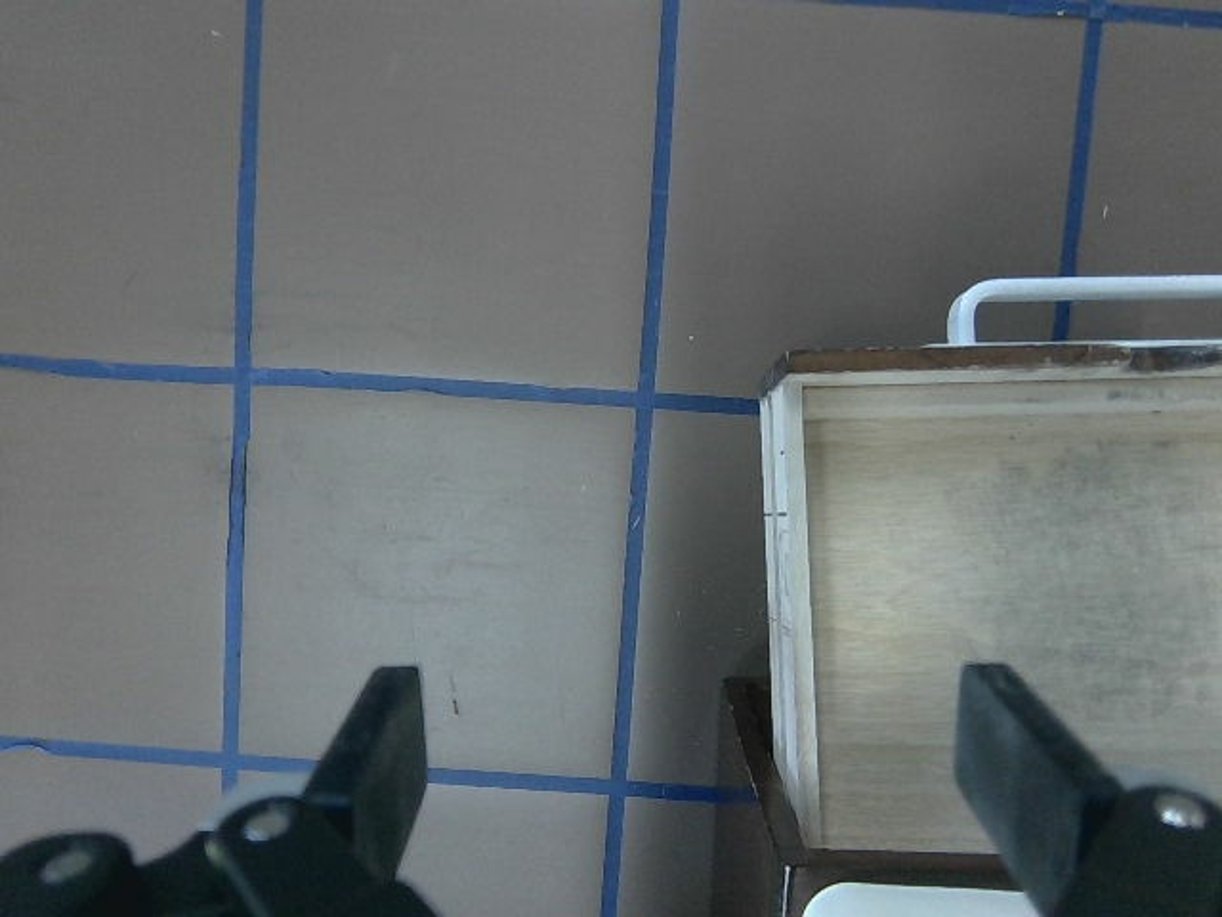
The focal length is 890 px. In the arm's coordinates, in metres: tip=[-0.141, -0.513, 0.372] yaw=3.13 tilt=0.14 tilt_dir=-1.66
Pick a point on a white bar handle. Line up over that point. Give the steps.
White bar handle: pixel (1190, 285)
Going straight down, the gripper lands at: (654, 477)
Offset right in the picture ≈ 0.235 m
Offset up in the picture ≈ 0.095 m
Picture right, in the arm's axes = (cos(yaw), sin(yaw)) = (cos(3.13), sin(3.13)) = (-1.000, 0.012)
Picture up, in the arm's axes = (-sin(yaw), cos(yaw)) = (-0.012, -1.000)
Move = offset right × picture right + offset up × picture up = 0.235 × (-1.000, 0.012) + 0.095 × (-0.012, -1.000) = (-0.236, -0.092) m
Target = tip + move = (-0.141, -0.513) + (-0.236, -0.092) = (-0.377, -0.605) m
Length of the move = √((-0.236)² + (-0.092)²) = 0.253 m
Already lined up (within 0.02 m)? 0.253 ≥ 0.02, so no
